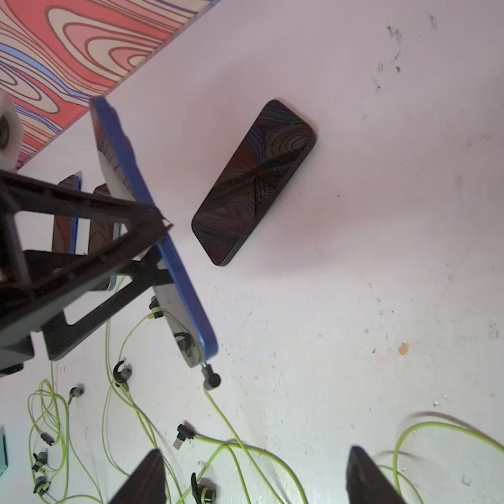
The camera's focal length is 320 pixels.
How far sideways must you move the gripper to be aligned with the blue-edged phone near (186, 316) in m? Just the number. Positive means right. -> -0.040
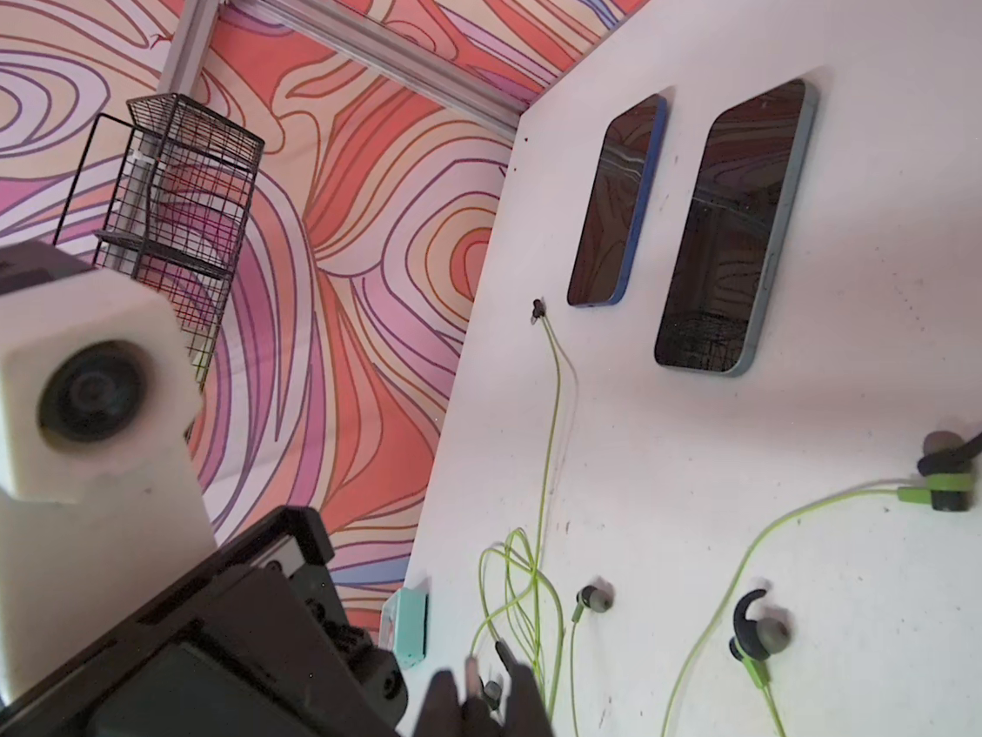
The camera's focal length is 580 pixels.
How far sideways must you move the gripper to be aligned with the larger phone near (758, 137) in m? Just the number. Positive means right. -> 0.146
